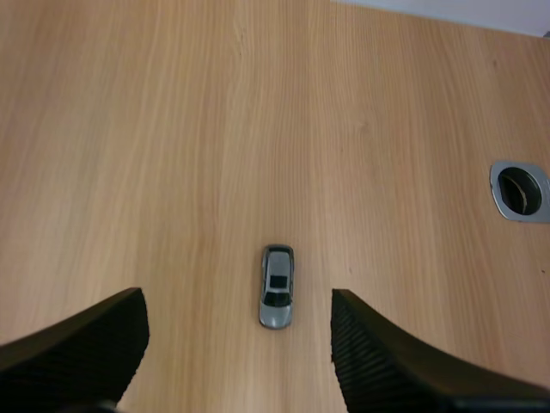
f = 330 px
Find the distance between the car near (277, 285) and the camera. (Unit: meters) 0.26
Check whether the point at (42, 175) lies at a greater depth than the point at (326, 89). (yes/no) no
Depth ordering question: the point at (212, 202) in front of the point at (502, 23) relative to the camera? (yes/no) yes
Report the point-to-point distance between the car near (277, 285) and the point at (326, 89). (Unit: meters) 0.21
What's the range from the camera to the point at (455, 51)? (Unit: meters) 0.40
Say how much deeper the point at (321, 26) sits than the point at (308, 211). (Unit: meters) 0.06
how far the point at (308, 211) from the point at (42, 175)
(Unit: meters) 0.23
Distance between the point at (502, 23) and the point at (321, 26) please
(Unit: meters) 0.24
